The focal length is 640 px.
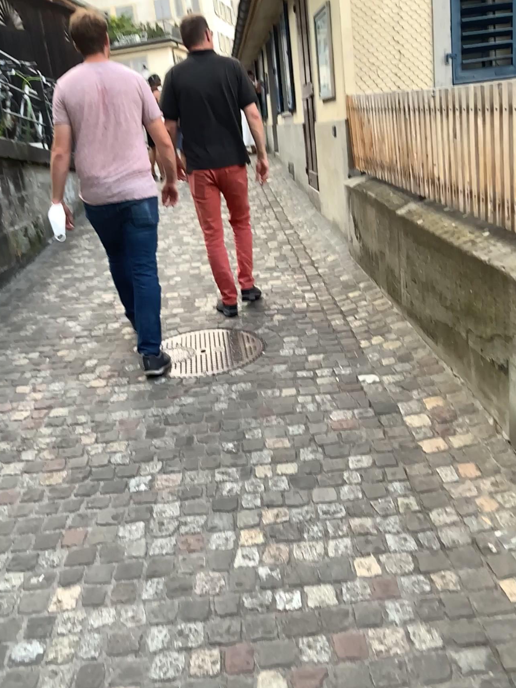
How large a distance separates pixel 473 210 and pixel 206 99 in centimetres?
187

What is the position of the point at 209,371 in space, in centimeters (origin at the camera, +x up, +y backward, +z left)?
(-15, -351, 26)

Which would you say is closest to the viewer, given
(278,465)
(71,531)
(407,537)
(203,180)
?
(407,537)

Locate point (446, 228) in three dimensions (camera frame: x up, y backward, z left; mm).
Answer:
(546, -3008, -889)

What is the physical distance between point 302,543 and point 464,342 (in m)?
1.30

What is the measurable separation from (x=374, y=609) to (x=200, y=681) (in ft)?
1.74

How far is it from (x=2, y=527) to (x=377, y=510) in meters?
1.38

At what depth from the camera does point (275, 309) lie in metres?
4.31

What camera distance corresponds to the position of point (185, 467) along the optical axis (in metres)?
2.64

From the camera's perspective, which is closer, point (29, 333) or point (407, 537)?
point (407, 537)

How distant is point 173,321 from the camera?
14.2 feet

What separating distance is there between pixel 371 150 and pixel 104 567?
133 inches

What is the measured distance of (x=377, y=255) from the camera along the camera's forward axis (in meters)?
4.36

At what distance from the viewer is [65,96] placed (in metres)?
3.22

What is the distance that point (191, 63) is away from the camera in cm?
387

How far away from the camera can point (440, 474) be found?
2.43 metres

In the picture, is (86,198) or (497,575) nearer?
(497,575)

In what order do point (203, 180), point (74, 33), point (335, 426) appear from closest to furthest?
point (335, 426) < point (74, 33) < point (203, 180)

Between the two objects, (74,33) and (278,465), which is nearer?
(278,465)

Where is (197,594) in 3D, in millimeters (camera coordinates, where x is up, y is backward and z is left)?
(-772, -1990, 186)

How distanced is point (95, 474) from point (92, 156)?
62.9 inches

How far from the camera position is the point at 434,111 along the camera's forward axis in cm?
302

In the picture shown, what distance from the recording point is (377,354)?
3488mm
